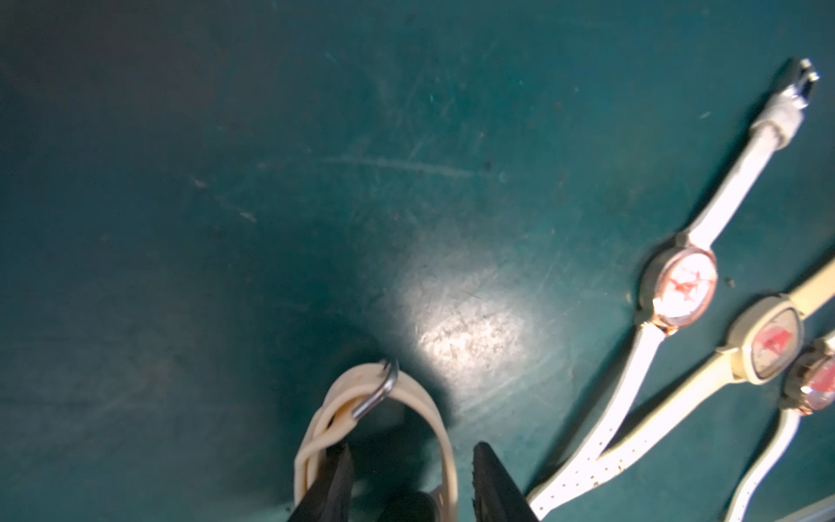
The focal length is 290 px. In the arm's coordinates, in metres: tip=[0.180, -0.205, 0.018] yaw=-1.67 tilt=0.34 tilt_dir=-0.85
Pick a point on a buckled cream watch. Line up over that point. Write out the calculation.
Buckled cream watch: pixel (430, 409)
Going straight down, the gripper lands at: (406, 430)
Gap right in the image ≈ 0.007 m
Gap up in the image ≈ 0.014 m
Image right, in the arm's axes = (cos(yaw), sin(yaw)) = (cos(-1.67), sin(-1.67)) = (-0.099, -0.995)
Image up, in the arm's axes = (-sin(yaw), cos(yaw)) = (0.995, -0.099)
Move = gap right × image right + gap up × image up = 0.007 × (-0.099, -0.995) + 0.014 × (0.995, -0.099) = (0.013, -0.008) m
New position = tip + move = (0.180, -0.205) + (0.013, -0.008) = (0.193, -0.213) m
Distance to move = √(0.013² + (-0.008)²) = 0.015 m
Lined up already (within 0.02 m)? 0.015 < 0.02, so yes
